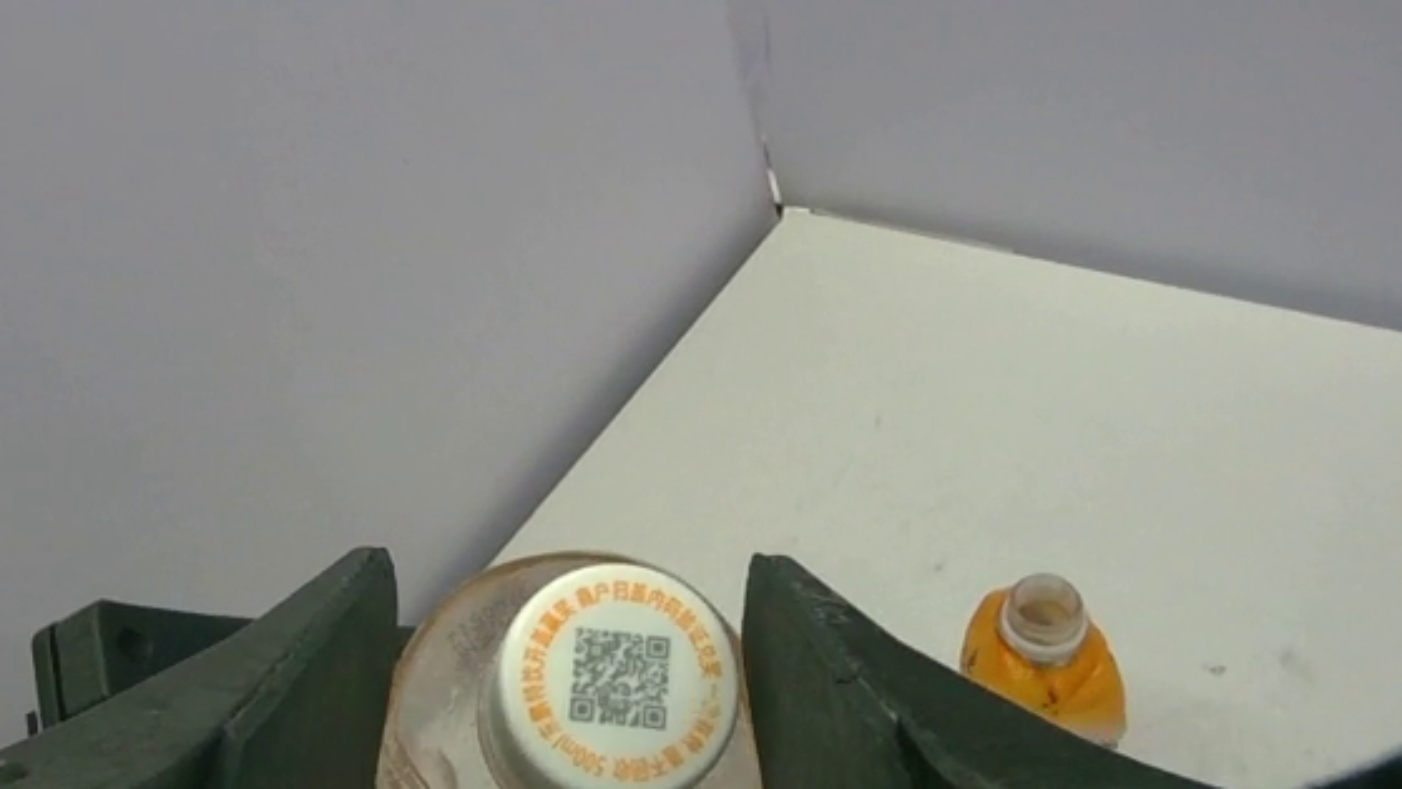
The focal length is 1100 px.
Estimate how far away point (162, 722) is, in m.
0.09
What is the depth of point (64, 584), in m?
0.57
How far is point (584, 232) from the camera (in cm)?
79.2
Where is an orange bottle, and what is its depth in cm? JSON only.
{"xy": [1036, 657], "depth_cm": 41.8}
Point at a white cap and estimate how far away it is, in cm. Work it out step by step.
Position in the image: (614, 694)
Opposite edges: (500, 656), (724, 745)
Apparent size = √((724 − 500)² + (745 − 656)²) = 241 px
Actual size ≈ 2.9 cm
Depth = focal length × actual size ÷ apparent size = 1100 × 2.9 ÷ 241 = 13.2 cm
